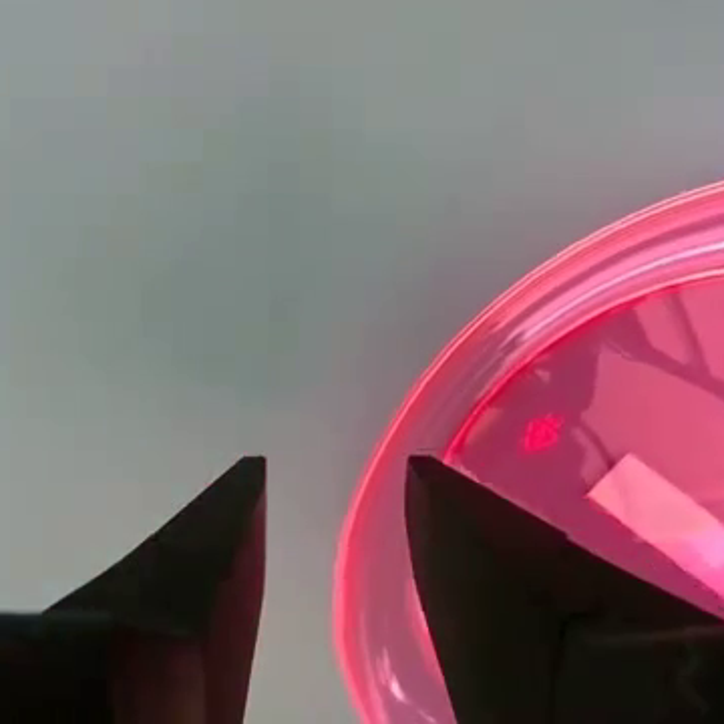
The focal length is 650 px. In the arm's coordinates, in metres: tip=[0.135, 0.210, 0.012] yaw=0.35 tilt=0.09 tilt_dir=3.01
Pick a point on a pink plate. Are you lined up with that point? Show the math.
Pink plate: at (670, 443)
Where the gripper would land: (332, 438)
Gap right in the picture ≈ 0.061 m
Gap up in the picture ≈ 0.002 m
Picture right, in the arm's axes = (cos(yaw), sin(yaw)) = (cos(0.35), sin(0.35)) = (0.939, 0.343)
Picture up, in the arm's axes = (-sin(yaw), cos(yaw)) = (-0.343, 0.939)
Move = gap right × picture right + gap up × picture up = 0.061 × (0.939, 0.343) + 0.002 × (-0.343, 0.939) = (0.057, 0.023) m
New position = tip + move = (0.135, 0.210) + (0.057, 0.023) = (0.192, 0.233) m
Length of the move = √(0.057² + 0.023²) = 0.061 m
Lined up (within 0.02 m)? 0.061 ≥ 0.02, so no
